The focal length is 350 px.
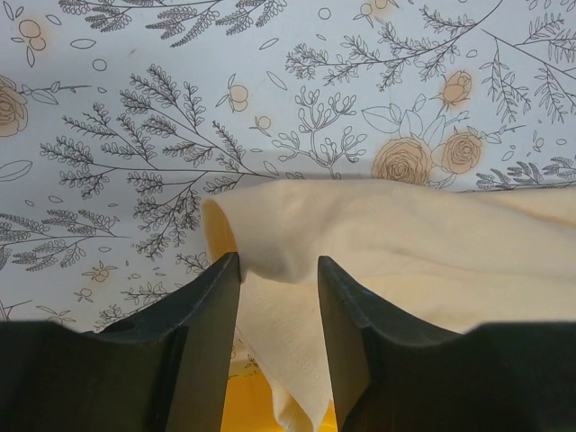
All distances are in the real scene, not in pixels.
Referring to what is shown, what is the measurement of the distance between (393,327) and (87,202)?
0.585ft

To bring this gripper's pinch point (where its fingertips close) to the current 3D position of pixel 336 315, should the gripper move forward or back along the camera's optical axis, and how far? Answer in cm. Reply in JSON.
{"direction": "back", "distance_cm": 5.2}

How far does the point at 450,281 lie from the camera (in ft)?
0.75

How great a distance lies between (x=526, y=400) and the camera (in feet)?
0.10

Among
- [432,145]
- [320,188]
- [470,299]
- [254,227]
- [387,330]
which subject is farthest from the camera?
[470,299]

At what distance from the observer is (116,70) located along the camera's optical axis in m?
0.17

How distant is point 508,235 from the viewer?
0.22 m

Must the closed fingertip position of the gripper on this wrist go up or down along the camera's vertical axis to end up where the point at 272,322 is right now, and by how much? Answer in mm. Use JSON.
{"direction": "down", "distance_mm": 33}

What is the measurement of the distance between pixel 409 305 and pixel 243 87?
6.60 inches

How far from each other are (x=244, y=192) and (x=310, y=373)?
9.7 centimetres

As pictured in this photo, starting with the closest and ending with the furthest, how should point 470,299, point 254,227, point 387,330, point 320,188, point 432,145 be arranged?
1. point 387,330
2. point 254,227
3. point 320,188
4. point 432,145
5. point 470,299

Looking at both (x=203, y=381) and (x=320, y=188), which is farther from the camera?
(x=320, y=188)

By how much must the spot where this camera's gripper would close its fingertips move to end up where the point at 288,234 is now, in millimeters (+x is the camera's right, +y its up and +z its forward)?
(5, 10, 28)

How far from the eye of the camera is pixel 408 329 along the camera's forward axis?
71mm

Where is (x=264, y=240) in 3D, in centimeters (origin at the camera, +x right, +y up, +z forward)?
(-0.8, -1.0, 16.6)

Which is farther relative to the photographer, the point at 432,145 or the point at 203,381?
the point at 432,145

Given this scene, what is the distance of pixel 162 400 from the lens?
60mm

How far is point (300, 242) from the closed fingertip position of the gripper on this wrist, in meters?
0.03

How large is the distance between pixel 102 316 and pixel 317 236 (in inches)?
5.56

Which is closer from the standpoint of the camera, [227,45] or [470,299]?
[227,45]

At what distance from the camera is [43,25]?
0.16m

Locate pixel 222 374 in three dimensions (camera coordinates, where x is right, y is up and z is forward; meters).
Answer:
(-0.018, -0.048, 0.108)

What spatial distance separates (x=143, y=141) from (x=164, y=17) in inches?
2.44

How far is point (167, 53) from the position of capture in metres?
0.18

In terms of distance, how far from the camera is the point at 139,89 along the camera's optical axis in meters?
0.18

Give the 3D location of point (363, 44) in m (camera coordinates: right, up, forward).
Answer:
(0.045, 0.095, 0.191)

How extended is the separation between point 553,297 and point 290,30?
0.842 ft
